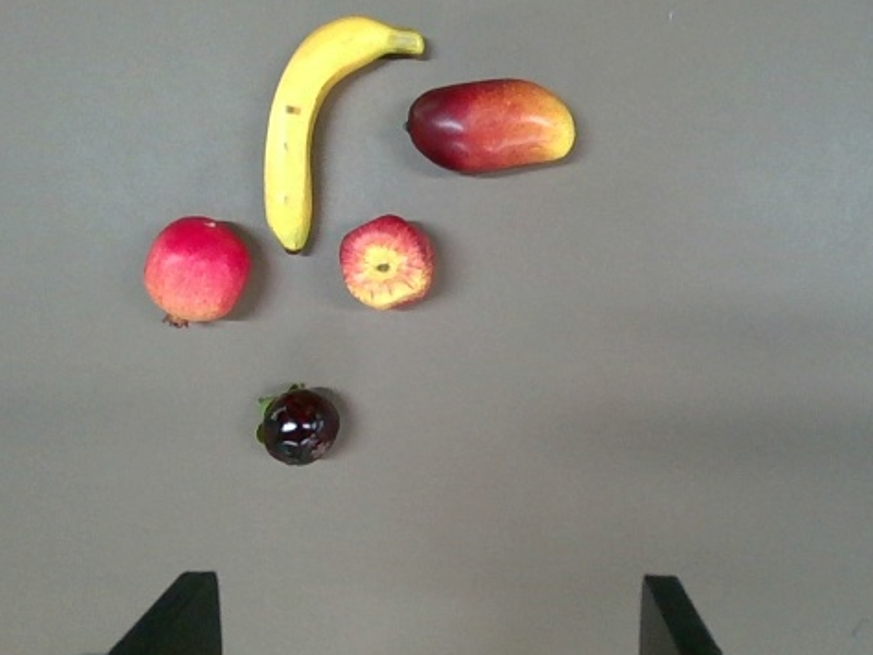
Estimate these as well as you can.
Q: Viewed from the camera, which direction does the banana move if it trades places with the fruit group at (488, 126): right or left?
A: right
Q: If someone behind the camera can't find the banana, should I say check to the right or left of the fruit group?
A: left
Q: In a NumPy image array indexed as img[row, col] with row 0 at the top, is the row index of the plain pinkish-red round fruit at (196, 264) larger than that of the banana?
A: yes
